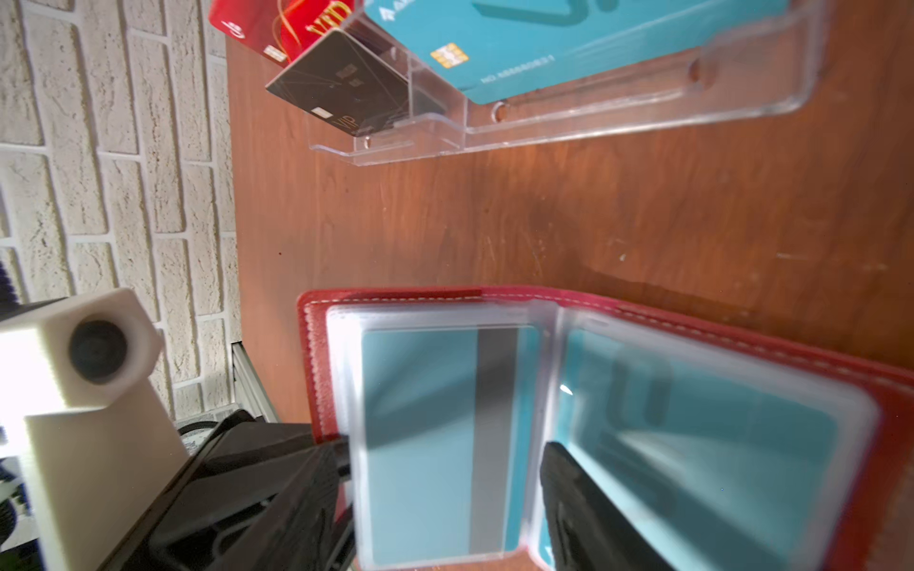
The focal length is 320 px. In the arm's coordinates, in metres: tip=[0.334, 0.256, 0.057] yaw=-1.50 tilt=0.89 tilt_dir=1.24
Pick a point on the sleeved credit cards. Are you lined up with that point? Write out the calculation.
Sleeved credit cards: at (430, 434)
Where the gripper would land if lowered straight down: (454, 448)
Offset right in the picture: about -0.006 m
Offset up in the picture: about 0.003 m
Picture right, in the arm's axes = (cos(yaw), sin(yaw)) = (cos(-1.50), sin(-1.50)) = (0.071, -0.997)
Picture up, in the arm's axes = (-sin(yaw), cos(yaw)) = (0.997, 0.071)
Move = offset right * picture right + offset up * picture up = -0.006 * (0.071, -0.997) + 0.003 * (0.997, 0.071) = (0.003, 0.006) m
Goal = tip + move = (0.334, 0.256) + (0.003, 0.006) = (0.337, 0.262) m
Length of the move = sqrt(0.003^2 + 0.006^2) = 0.007 m
Lined up (within 0.02 m)? 0.007 < 0.02, so yes
